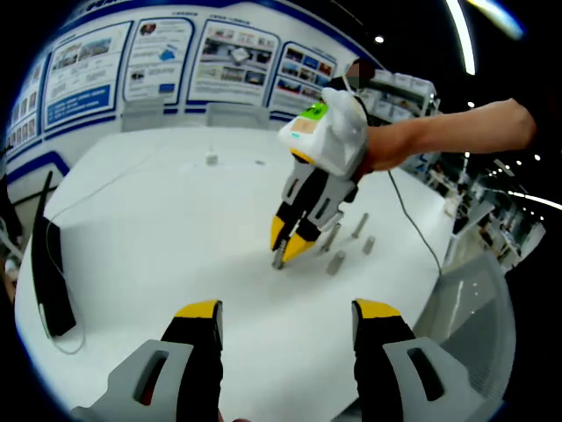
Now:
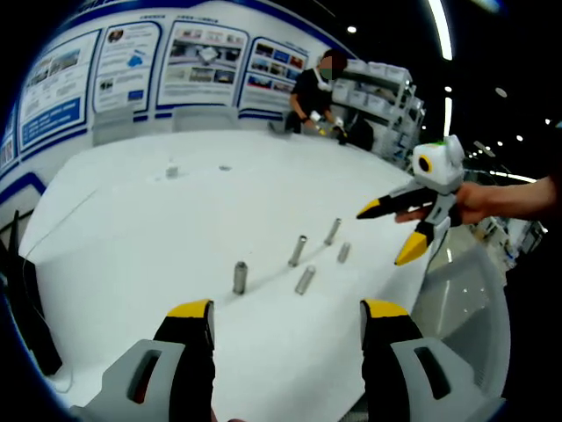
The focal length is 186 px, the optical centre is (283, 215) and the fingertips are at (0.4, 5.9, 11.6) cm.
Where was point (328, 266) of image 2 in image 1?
[355, 256]
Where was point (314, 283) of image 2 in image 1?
[342, 268]
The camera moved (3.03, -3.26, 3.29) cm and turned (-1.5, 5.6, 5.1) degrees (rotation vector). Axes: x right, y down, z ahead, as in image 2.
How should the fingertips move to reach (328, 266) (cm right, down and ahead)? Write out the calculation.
Same point in image 1: (355, 256)
Lens distortion: small
Without the rotation = (355, 256) rotated by (1.5, -5.6, -5.1) degrees = (337, 244)
Disparity in y = 244 - 266 = -22 px
Pixels from centre = 244 - 215 = 29 px
Depth = (focal length · move down - pixels from centre · move ahead) / disparity = (186 · (-3.26) - 29 · 3.29) / (-22) = (-606.36 - 95.41) / (-22) = -701.77 / (-22) = 31.9 cm
Right of the camera ≈ 8.1 cm
Down from the camera ≈ 9.3 cm
Offset = (right, down, depth) - fingertips = (8.1, 9.3, 31.9) - (0.4, 5.9, 11.6) = (7.7, 3.4, 20.3) cm
Between the fingers? no
